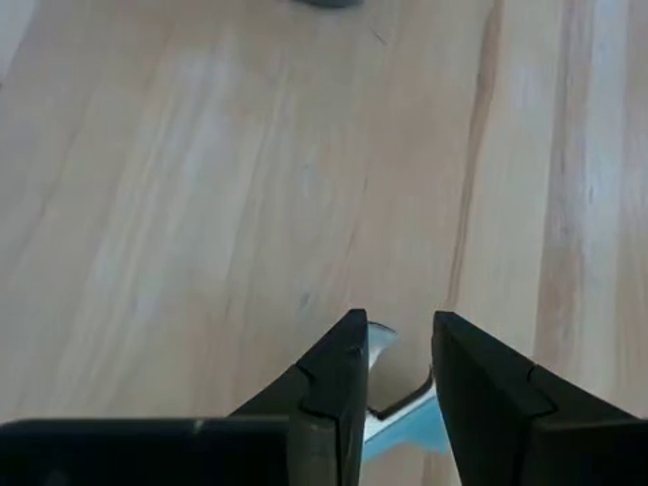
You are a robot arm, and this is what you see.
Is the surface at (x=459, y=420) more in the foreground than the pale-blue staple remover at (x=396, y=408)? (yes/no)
yes
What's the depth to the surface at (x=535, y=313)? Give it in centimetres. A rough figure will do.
20 cm
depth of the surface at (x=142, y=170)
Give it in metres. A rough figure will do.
0.17 m
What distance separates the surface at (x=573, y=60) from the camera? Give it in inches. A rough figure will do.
9 in
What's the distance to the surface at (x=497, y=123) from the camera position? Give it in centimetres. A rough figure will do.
21 cm
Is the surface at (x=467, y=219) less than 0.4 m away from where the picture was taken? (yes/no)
yes
